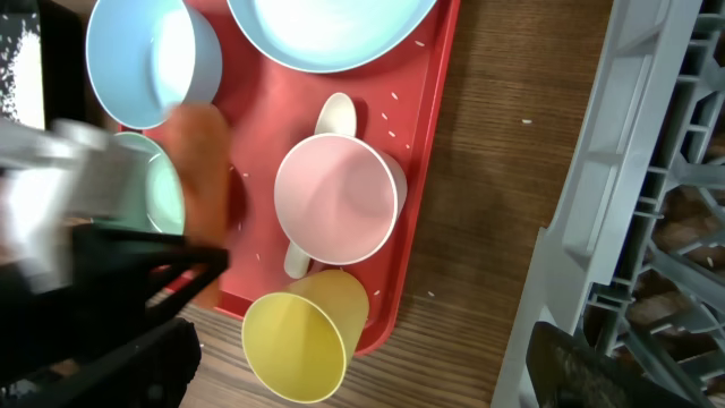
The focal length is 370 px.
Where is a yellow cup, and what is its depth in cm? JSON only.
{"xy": [303, 324], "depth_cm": 29.6}
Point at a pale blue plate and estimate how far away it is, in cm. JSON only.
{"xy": [323, 35], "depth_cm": 28.2}
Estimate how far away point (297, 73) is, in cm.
29.7
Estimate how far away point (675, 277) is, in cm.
19.4
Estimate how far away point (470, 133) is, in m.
0.262
